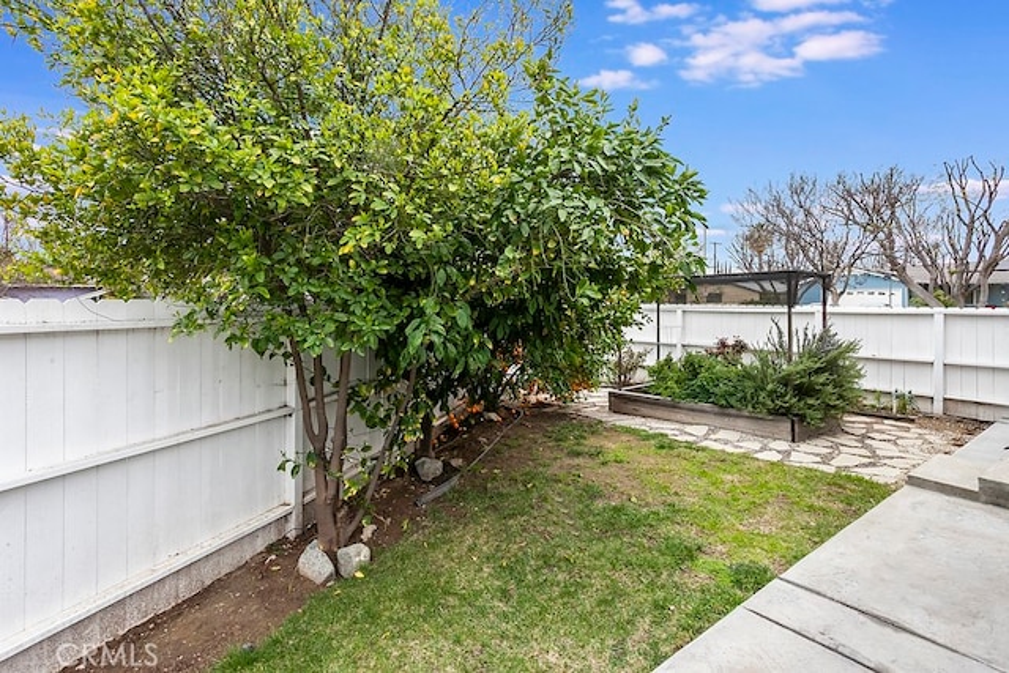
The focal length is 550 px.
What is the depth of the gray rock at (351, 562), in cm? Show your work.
Endpoints: (351, 544), (351, 577)
Physical size ≈ 18.6 cm
Size in the image = 577 - 544 = 33 px
Depth = focal length · physical size / size in the image = 550 · 18.6 / 33 = 310.0 cm
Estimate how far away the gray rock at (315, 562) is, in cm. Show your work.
Endpoints: (304, 547), (327, 582)
Physical size ≈ 23.1 cm
Size in the image = √((327 - 304)² + (582 - 547)²) = 42 px
Depth = focal length · physical size / size in the image = 550 · 23.1 / 42 = 302.5 cm
